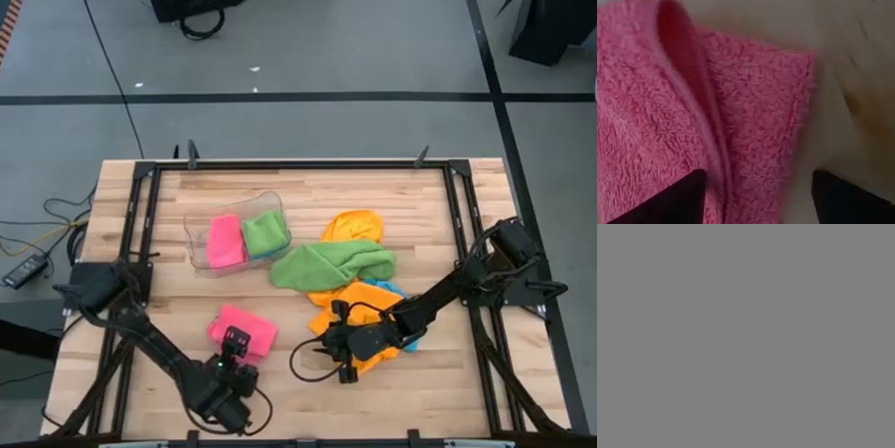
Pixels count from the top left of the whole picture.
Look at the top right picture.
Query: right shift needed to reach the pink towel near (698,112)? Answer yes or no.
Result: no
